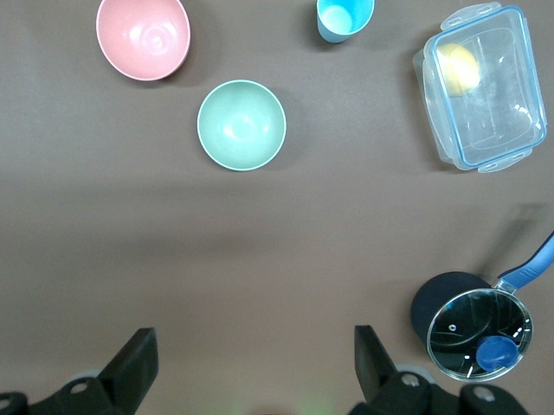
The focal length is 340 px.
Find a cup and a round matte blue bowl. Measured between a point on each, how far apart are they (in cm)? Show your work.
Cup: at (341, 17), depth: about 51.6 cm
Round matte blue bowl: at (241, 116), depth: about 54.2 cm
Gap in the image plane: about 21.6 cm
Depth gap = 54.2 - 51.6 = 2.6 cm
Distance = sqrt(gap in the image plane^2 + depth gap^2) = sqrt(21.6^2 + 2.6^2) = 21.8 cm
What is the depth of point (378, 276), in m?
0.612
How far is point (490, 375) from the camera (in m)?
0.558
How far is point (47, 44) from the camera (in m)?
0.531
